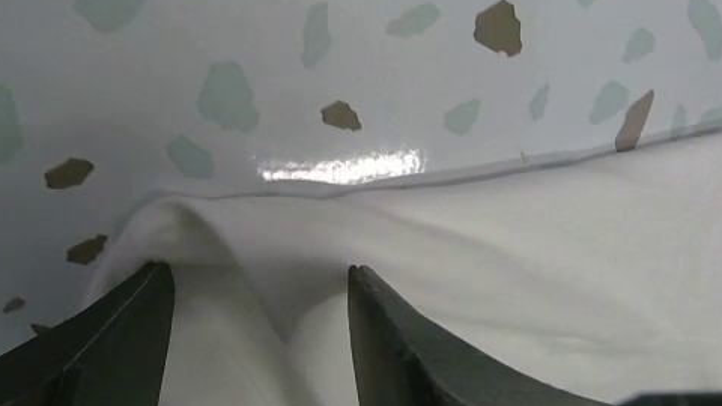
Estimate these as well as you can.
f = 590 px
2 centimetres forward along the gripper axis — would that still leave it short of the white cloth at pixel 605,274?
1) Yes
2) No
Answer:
1)
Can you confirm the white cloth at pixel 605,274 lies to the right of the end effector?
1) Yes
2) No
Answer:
1)
